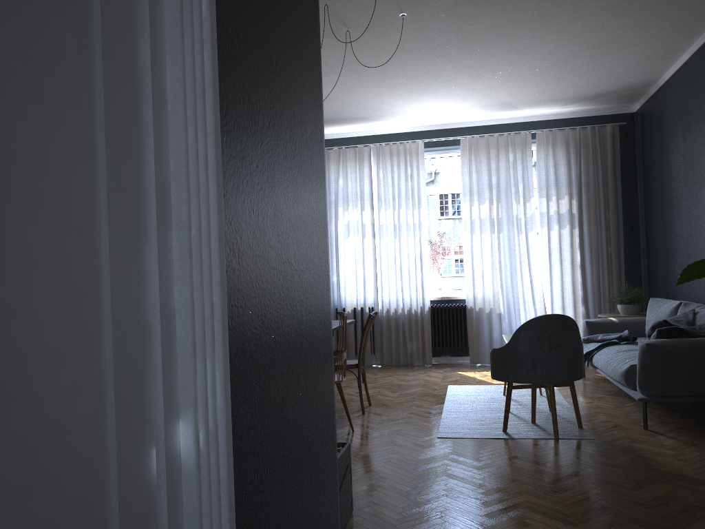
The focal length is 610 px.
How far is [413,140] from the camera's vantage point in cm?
757

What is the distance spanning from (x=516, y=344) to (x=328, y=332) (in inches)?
86.0

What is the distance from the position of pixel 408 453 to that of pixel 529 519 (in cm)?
117

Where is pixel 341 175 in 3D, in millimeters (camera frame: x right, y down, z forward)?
(-145, -1254, 7796)

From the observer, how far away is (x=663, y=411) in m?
4.59

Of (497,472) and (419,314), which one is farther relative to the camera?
(419,314)

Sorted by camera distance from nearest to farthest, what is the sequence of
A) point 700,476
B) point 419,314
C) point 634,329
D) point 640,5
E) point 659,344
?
point 700,476 < point 659,344 < point 640,5 < point 634,329 < point 419,314

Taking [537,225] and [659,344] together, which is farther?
[537,225]

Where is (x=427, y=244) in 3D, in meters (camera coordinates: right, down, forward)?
(0.93, -0.37, 7.57)

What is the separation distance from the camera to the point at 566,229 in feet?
23.7

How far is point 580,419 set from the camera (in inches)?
165

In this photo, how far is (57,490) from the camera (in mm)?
796

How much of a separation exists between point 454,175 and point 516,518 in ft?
18.8

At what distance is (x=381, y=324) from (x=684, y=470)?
4660mm

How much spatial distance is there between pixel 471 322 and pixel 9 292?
22.9 feet

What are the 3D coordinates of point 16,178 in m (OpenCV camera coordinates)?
(-0.41, -0.12, 0.75)

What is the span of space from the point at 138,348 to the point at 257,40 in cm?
92

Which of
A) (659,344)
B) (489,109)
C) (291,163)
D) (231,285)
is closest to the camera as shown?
(231,285)

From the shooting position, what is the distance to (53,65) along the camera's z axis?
2.70 feet

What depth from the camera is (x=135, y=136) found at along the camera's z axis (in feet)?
3.30

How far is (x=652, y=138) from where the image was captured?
6628mm

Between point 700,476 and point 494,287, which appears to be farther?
point 494,287

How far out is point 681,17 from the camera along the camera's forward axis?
15.4ft
